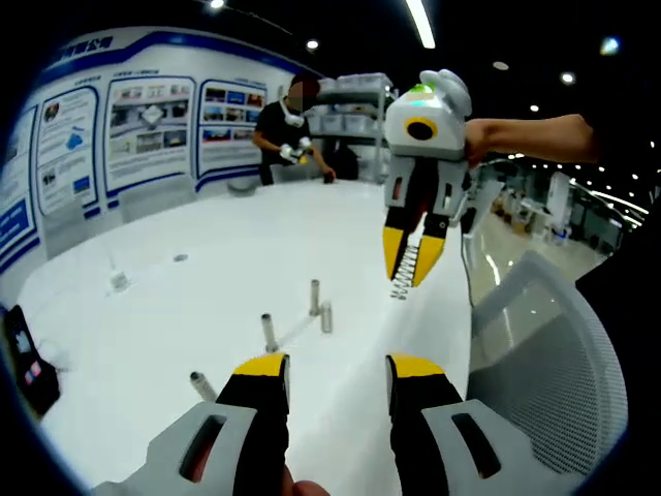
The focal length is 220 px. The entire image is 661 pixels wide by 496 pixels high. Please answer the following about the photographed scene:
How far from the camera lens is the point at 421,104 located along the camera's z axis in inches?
5.24

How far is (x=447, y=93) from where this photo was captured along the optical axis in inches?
5.01

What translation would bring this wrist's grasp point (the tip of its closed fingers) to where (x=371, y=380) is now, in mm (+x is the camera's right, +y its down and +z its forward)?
(39, 88, 103)

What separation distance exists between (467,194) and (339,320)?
0.237m

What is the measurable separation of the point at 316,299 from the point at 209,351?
0.168m

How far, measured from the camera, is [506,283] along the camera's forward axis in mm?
283

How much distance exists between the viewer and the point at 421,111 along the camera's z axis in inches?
5.32

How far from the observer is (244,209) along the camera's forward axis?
2.661ft

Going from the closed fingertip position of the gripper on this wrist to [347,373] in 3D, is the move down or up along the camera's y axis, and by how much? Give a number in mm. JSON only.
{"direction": "down", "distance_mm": 81}

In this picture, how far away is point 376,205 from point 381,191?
1.448ft

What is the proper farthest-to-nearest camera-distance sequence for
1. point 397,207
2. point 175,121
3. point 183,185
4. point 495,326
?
1. point 175,121
2. point 183,185
3. point 495,326
4. point 397,207

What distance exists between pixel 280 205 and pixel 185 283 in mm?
610

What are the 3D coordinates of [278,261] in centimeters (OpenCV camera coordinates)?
(-11.7, 1.8, 45.4)

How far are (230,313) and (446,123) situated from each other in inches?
13.89

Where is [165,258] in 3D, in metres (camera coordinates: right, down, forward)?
(-0.405, 0.014, 0.415)

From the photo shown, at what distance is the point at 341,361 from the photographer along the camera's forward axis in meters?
0.243

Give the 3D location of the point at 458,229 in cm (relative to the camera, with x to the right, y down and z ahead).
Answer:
(50.6, -9.5, 79.0)

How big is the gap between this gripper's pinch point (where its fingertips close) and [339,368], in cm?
14.1

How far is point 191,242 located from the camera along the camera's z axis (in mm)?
506

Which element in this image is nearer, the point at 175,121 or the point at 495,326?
the point at 495,326

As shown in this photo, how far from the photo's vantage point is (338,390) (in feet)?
0.674

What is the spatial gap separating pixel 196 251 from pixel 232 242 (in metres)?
0.100

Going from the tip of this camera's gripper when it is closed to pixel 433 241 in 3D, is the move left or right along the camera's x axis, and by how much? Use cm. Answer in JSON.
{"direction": "right", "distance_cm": 8.1}

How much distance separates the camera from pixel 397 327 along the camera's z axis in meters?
0.303

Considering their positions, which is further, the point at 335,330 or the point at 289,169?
the point at 289,169

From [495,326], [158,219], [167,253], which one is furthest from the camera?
[158,219]
